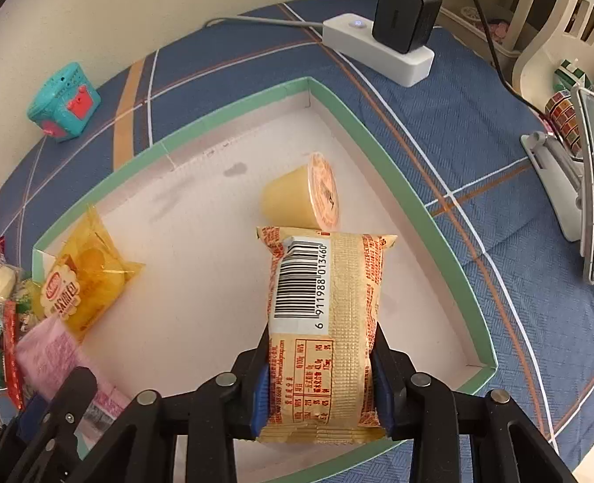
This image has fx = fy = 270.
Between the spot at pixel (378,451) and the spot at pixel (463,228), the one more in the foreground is the spot at pixel (378,451).
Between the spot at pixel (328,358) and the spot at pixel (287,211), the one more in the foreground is the spot at pixel (328,358).
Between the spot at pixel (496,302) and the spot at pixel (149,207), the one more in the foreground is the spot at pixel (496,302).
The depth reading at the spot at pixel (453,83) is 20.3 cm.
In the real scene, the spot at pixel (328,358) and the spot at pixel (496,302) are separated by 12.8 cm, point to point.
